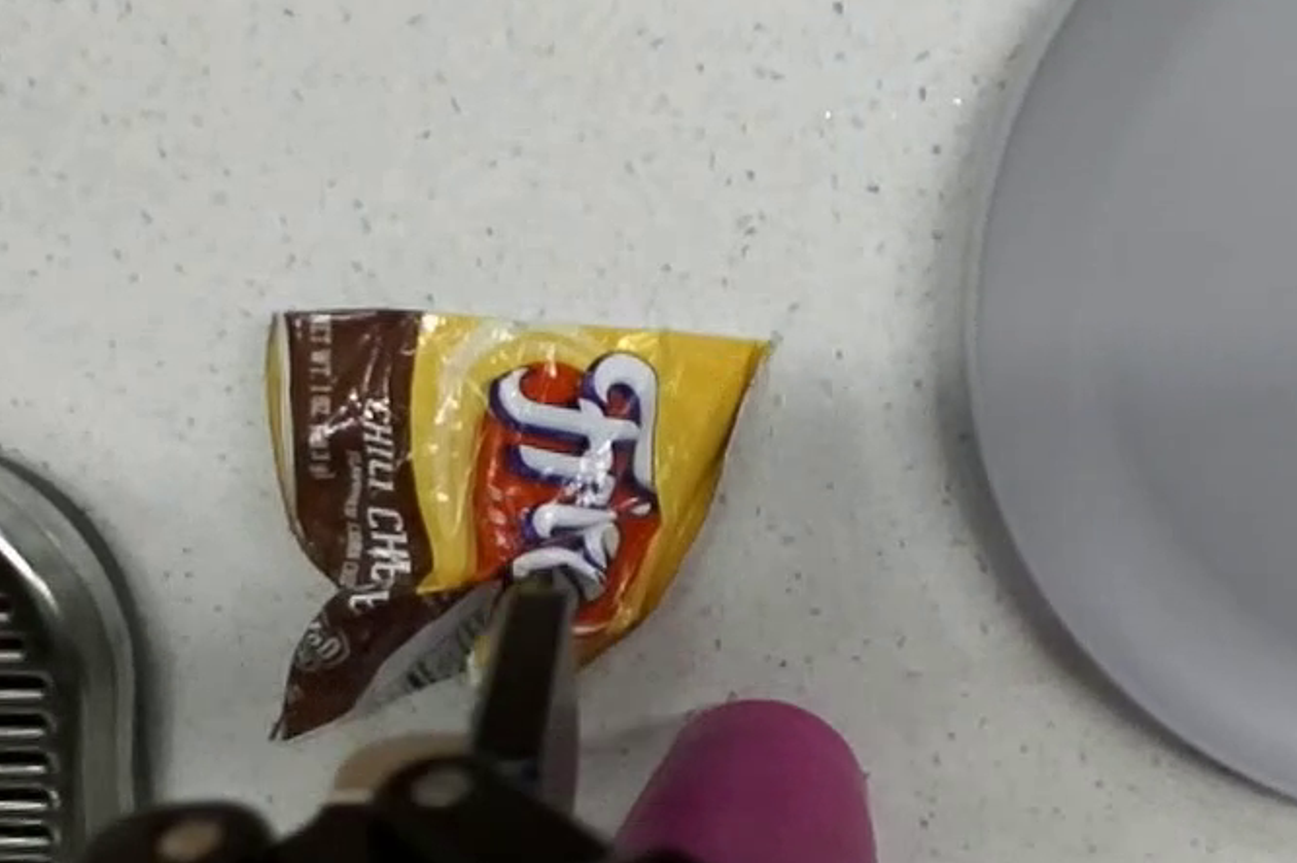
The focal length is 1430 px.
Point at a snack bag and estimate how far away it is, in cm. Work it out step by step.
Location: (498, 449)
Edges: (290, 524), (702, 515)
Apparent size = sqrt((702 - 290)^2 + (524 - 515)^2) = 412 px
Actual size ≈ 10.7 cm
Distance from the camera = focal length * actual size / apparent size = 1430 * 10.7 / 412 = 37.1 cm
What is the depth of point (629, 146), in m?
0.352
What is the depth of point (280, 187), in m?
0.369
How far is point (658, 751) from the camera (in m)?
0.394
